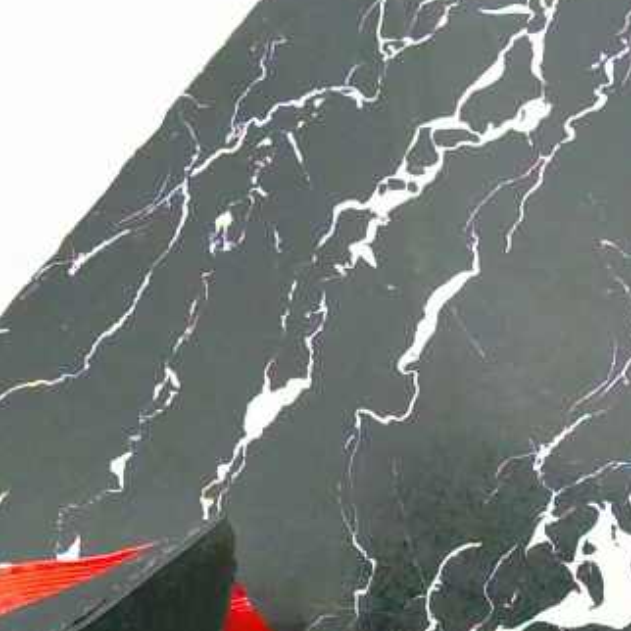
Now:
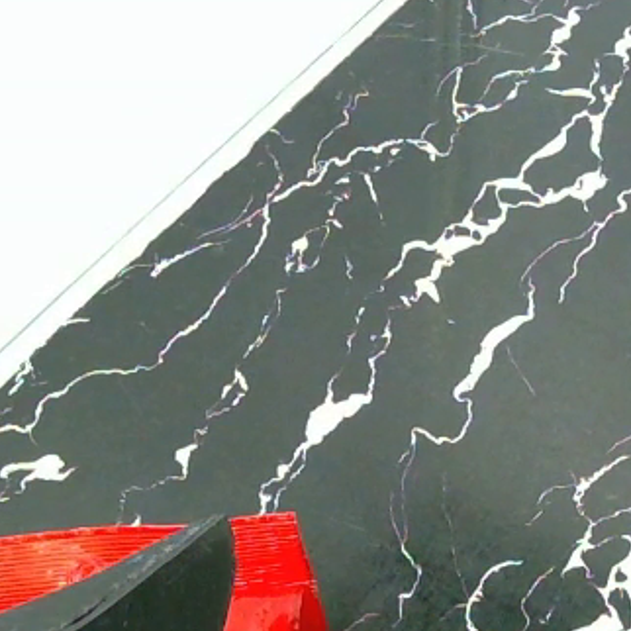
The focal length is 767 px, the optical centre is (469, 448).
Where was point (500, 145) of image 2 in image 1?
[433, 81]
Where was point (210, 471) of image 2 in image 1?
[148, 479]
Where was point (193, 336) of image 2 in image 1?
[118, 334]
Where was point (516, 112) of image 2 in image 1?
[448, 40]
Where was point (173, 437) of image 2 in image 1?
[106, 448]
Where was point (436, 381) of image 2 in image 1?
[378, 355]
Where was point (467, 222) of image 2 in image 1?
[401, 173]
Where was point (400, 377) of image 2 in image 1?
[340, 355]
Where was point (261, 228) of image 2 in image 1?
[181, 206]
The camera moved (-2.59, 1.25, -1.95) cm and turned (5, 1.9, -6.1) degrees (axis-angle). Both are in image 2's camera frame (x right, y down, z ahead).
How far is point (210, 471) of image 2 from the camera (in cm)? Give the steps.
Match in image 1: (148, 479)
Lens distortion: small
Corrected for the turn = (148, 479) rotated by (-5, -1.9, 6.1) degrees = (111, 511)
Parallax in x = 111 - 210 = -99 px
Pixels from centre = 111 - 469 = -358 px
Depth = (focal length * move right - pixels from centre * move ahead) / parallax = (767 * (-2.59) - (-358) * (-1.95)) / (-99) = (-1986.53 - 698.1) / (-99) = -2684.63 / (-99) = 27.1 cm
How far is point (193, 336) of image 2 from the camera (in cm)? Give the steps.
Match in image 1: (118, 334)
Lens distortion: small
Corrected for the turn = (118, 334) rotated by (-5, -1.9, 6.1) degrees = (102, 362)
Parallax in x = 102 - 193 = -91 px
Pixels from centre = 102 - 469 = -367 px
Depth = (focal length * move right - pixels from centre * move ahead) / parallax = (767 * (-2.59) - (-367) * (-1.95)) / (-91) = (-1986.53 - 715.65) / (-91) = -2702.18 / (-91) = 29.7 cm
